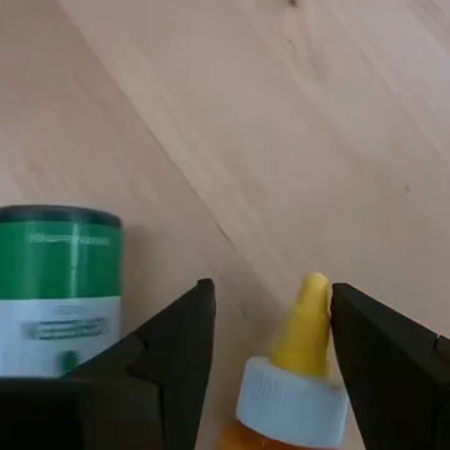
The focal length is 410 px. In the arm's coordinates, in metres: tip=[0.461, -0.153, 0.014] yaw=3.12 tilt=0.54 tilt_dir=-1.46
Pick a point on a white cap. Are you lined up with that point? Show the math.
White cap: pixel (291, 390)
Going straight down, the gripper lands at: (270, 300)
Offset right in the picture ≈ 0.004 m
Offset up in the picture ≈ -0.022 m
Picture right, in the arm's axes = (cos(yaw), sin(yaw)) = (cos(3.12), sin(3.12)) = (-1.000, 0.022)
Picture up, in the arm's axes = (-sin(yaw), cos(yaw)) = (-0.022, -1.000)
Move = offset right × picture right + offset up × picture up = 0.004 × (-1.000, 0.022) + (-0.022) × (-0.022, -1.000) = (-0.004, 0.022) m
New position = tip + move = (0.461, -0.153) + (-0.004, 0.022) = (0.457, -0.131) m
Length of the move = √((-0.004)² + 0.022²) = 0.022 m
Lined up (within 0.02 m)? 0.022 ≥ 0.02, so no
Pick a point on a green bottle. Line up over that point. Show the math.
Green bottle: pixel (51, 294)
Going straight down, the gripper lands at: (270, 300)
Offset right in the picture ≈ -0.053 m
Offset up in the picture ≈ 0.001 m
Picture right, in the arm's axes = (cos(yaw), sin(yaw)) = (cos(3.12), sin(3.12)) = (-1.000, 0.022)
Picture up, in the arm's axes = (-sin(yaw), cos(yaw)) = (-0.022, -1.000)
Move = offset right × picture right + offset up × picture up = -0.053 × (-1.000, 0.022) + 0.001 × (-0.022, -1.000) = (0.053, -0.002) m
New position = tip + move = (0.461, -0.153) + (0.053, -0.002) = (0.514, -0.155) m
Length of the move = √(0.053² + (-0.002)²) = 0.053 m
Lined up before the move (within 0.02 m)? 0.053 ≥ 0.02, so no
